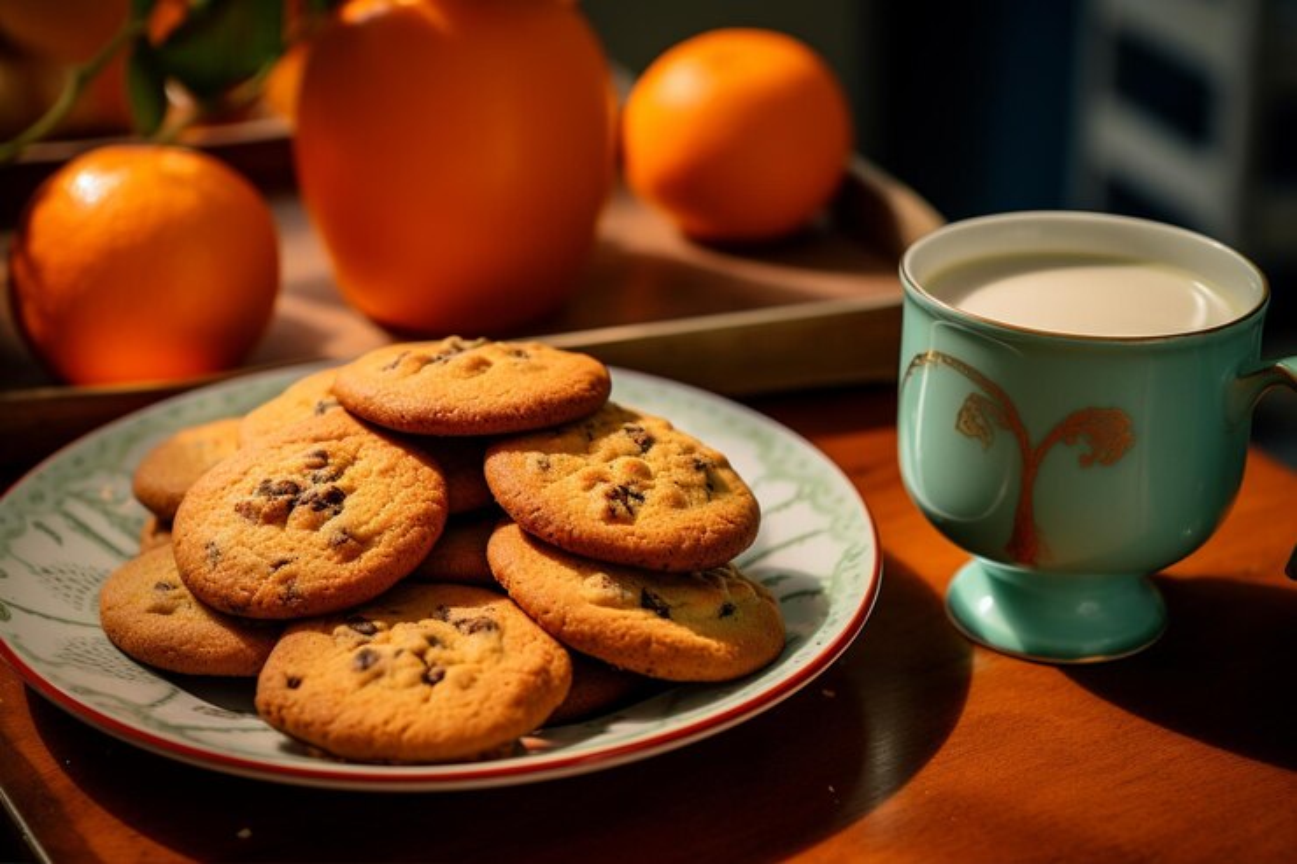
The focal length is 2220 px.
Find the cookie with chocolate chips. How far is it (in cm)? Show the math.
Pixel: (414, 677)
Endpoints: (256, 691), (568, 663)
Apparent span = √((568 - 256)² + (691 - 663)²) = 313 px
Actual span ≈ 6.4 cm
Distance from the camera = focal length · actual span / apparent span = 2220 · 6.4 / 313 = 45.4 cm
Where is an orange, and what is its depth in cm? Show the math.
Pixel: (142, 265)
Endpoints: (9, 286), (276, 247)
Apparent span = √((276 - 9)² + (286 - 247)²) = 270 px
Actual span ≈ 7.5 cm
Distance from the camera = focal length · actual span / apparent span = 2220 · 7.5 / 270 = 61.7 cm
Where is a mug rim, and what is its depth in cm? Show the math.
Pixel: (1075, 218)
Endpoints: (900, 263), (1268, 284)
Apparent span = √((1268 - 900)² + (284 - 263)²) = 369 px
Actual span ≈ 8.4 cm
Distance from the camera = focal length · actual span / apparent span = 2220 · 8.4 / 369 = 50.5 cm
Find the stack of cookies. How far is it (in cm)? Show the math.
Pixel: (442, 554)
Endpoints: (111, 575), (752, 538)
Apparent span = √((752 - 111)² + (575 - 538)²) = 642 px
Actual span ≈ 14.0 cm
Distance from the camera = focal length · actual span / apparent span = 2220 · 14.0 / 642 = 48.4 cm
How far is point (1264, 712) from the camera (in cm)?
50.2
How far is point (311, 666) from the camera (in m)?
0.46
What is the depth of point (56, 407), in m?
0.60
